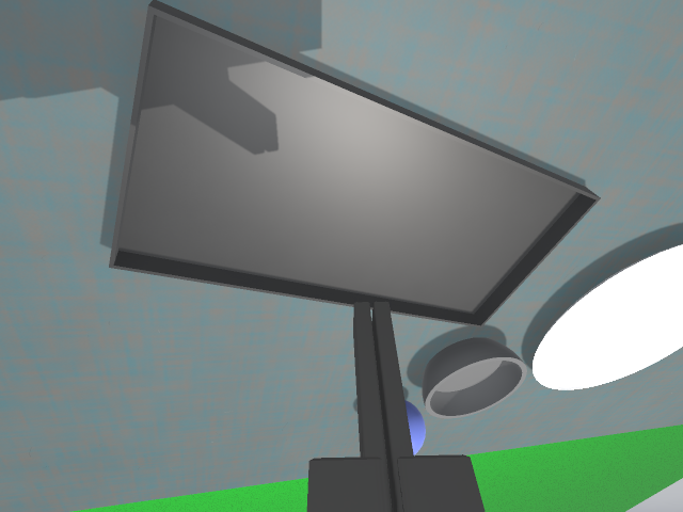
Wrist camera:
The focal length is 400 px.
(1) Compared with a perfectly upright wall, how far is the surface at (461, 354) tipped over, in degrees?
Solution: 17
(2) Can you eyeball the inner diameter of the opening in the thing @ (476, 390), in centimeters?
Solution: 6.9
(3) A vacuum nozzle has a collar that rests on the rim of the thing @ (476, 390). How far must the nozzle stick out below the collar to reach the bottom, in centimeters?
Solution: 1.7
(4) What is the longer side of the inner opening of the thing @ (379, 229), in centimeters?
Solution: 20.6
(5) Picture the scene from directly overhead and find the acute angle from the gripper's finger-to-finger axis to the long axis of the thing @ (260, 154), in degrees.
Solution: 26
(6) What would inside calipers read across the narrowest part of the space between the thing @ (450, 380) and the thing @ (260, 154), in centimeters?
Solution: 2.0
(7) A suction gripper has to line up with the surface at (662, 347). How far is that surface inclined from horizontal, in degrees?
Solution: 24
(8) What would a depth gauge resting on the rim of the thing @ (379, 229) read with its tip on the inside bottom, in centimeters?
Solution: 1.0
